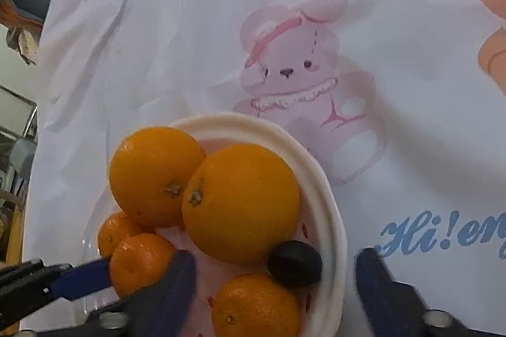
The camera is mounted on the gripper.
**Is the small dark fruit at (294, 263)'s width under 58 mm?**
yes

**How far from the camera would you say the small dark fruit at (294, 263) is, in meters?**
about 0.142 m

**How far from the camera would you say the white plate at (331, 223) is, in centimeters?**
about 14.7 cm

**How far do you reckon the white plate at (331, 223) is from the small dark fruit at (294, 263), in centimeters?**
about 2.5 cm

